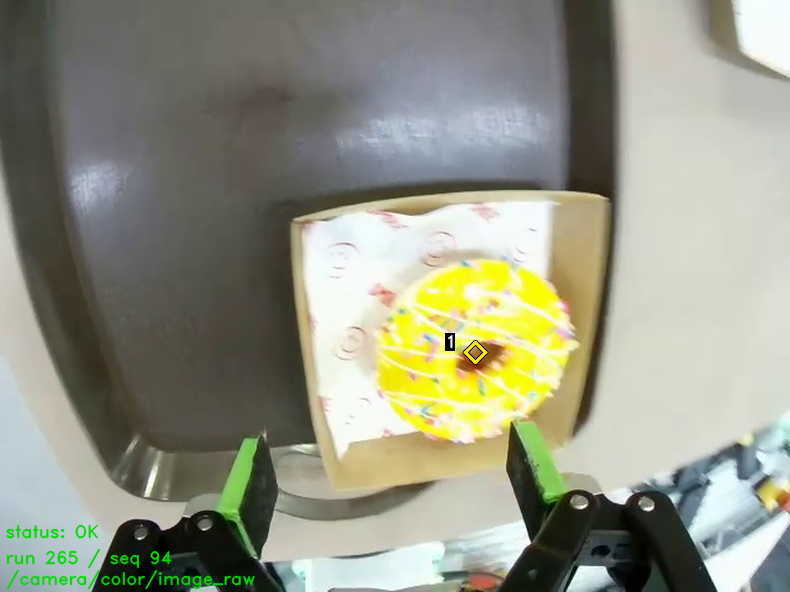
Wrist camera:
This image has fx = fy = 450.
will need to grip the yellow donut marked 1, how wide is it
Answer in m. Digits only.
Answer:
0.091
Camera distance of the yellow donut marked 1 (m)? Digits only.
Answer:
0.197
